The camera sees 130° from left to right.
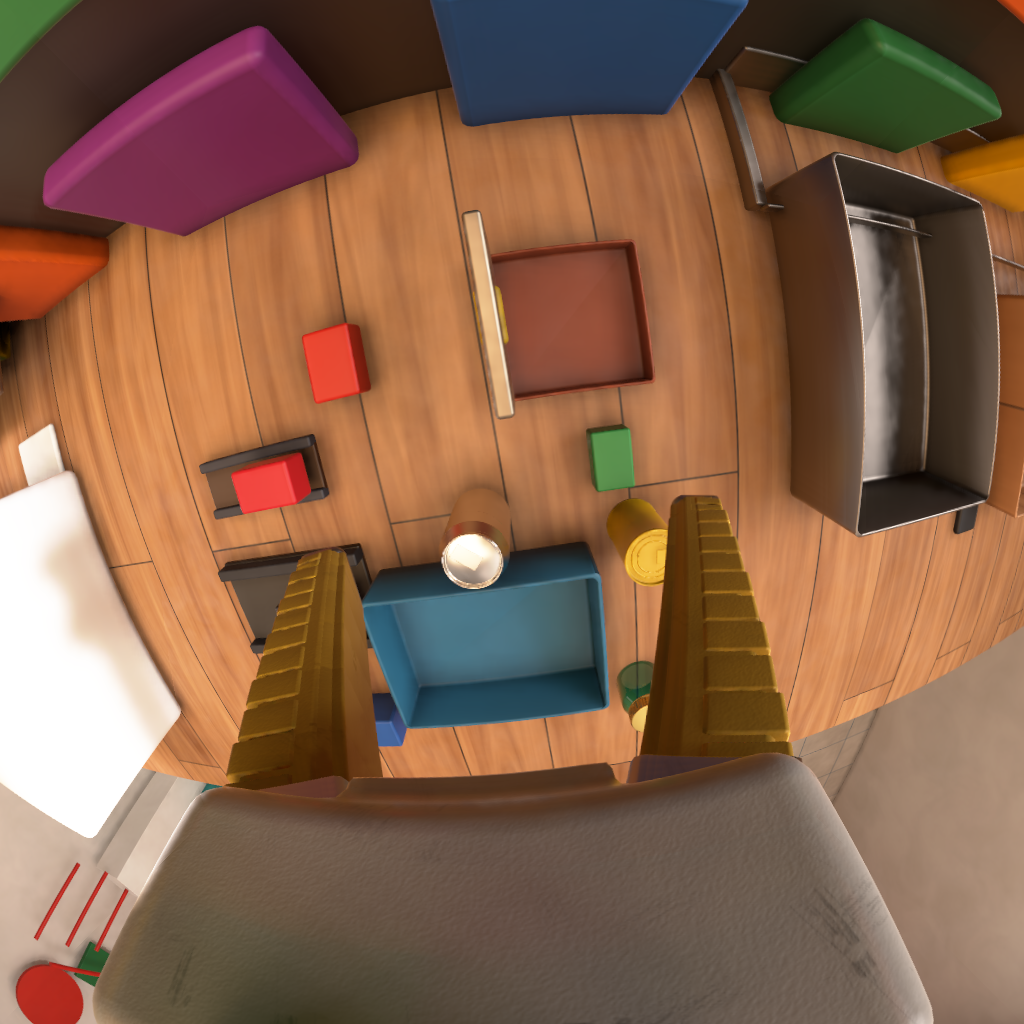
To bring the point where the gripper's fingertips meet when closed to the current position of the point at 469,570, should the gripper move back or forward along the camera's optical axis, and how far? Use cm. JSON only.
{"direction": "forward", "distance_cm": 20.0}

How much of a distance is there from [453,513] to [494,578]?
79mm

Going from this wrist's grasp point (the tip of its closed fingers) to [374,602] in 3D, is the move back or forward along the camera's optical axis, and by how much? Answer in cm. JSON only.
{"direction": "forward", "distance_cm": 25.5}

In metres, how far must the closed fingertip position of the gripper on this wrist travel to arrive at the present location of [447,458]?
0.303

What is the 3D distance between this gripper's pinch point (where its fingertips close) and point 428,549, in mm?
336

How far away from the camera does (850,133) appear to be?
29.3 cm

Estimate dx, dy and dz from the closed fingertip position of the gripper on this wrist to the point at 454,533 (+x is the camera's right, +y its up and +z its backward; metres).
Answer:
(-0.045, -0.001, -0.194)

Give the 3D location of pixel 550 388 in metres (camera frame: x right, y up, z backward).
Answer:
(0.037, 0.120, -0.427)

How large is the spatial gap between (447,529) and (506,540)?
0.165ft

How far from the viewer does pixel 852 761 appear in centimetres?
206.6

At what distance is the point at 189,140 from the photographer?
19.9cm

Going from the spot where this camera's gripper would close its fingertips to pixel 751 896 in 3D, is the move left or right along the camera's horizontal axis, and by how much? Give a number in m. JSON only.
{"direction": "right", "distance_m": 0.023}

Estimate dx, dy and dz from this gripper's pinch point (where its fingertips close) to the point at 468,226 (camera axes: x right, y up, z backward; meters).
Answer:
(-0.024, 0.182, -0.057)

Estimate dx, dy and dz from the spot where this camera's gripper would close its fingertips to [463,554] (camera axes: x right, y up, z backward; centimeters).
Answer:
(-3.8, -1.8, -19.4)

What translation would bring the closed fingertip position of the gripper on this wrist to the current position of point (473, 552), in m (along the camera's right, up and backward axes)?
(-0.030, -0.016, -0.194)

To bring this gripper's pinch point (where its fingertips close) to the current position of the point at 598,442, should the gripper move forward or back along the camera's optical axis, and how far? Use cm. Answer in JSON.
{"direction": "forward", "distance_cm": 25.1}

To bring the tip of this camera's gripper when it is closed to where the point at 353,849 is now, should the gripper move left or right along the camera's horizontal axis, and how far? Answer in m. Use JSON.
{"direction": "left", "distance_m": 0.016}

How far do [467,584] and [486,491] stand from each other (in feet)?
0.359

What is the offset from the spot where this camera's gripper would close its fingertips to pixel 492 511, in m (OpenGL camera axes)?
(-0.016, 0.017, -0.231)

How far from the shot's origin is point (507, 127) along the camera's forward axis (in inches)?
13.26
